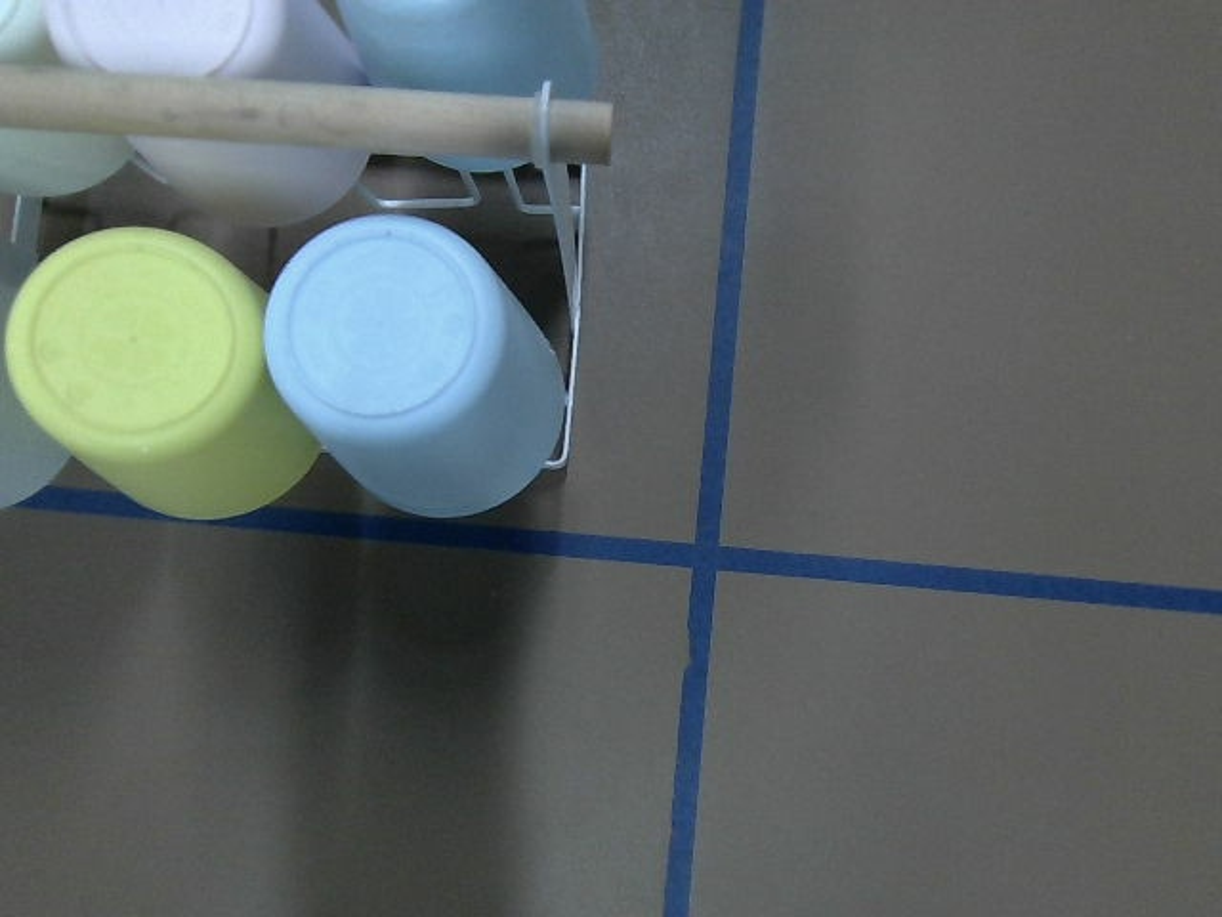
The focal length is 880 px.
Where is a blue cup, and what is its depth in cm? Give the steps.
Location: (411, 363)
Edge pixels: (323, 445), (507, 286)
Size in the image = √((507 - 323)² + (445 - 286)²) = 243 px
Physical size ≈ 5.9 cm
Depth = focal length · physical size / size in the image = 880 · 5.9 / 243 = 21.4 cm
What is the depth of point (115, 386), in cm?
20.6
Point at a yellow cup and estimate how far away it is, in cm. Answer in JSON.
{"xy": [144, 363], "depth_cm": 20.8}
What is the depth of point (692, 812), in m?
0.35
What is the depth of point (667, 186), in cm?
37.3
